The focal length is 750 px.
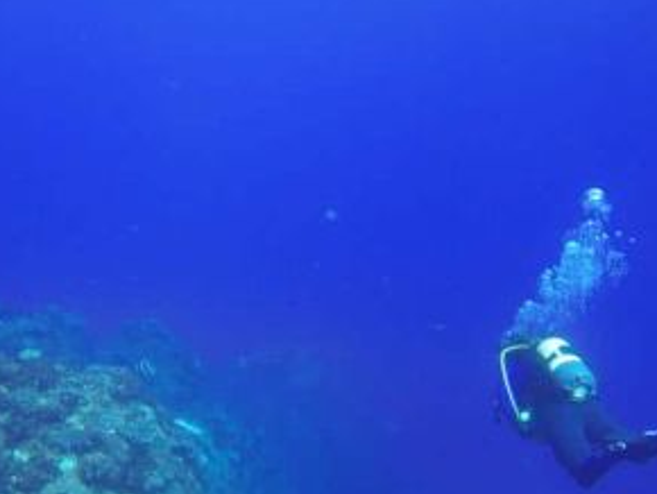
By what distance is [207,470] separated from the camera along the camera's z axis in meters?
13.2

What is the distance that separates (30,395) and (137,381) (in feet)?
6.09

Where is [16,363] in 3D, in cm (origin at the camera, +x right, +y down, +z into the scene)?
(-461, 172, 1064)

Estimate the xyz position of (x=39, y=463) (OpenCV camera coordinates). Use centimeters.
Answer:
(-374, 279, 918)

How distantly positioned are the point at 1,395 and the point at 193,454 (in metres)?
2.94

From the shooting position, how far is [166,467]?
9998mm

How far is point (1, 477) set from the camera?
8958 mm

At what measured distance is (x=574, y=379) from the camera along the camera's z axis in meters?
8.17

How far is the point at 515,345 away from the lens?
896 cm

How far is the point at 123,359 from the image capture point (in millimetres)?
18188

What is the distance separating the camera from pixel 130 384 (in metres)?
11.3

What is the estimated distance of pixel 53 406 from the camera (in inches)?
394

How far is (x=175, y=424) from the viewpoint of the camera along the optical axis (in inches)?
445

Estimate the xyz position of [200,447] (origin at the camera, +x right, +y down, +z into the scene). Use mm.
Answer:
(-2300, 3598, 13010)
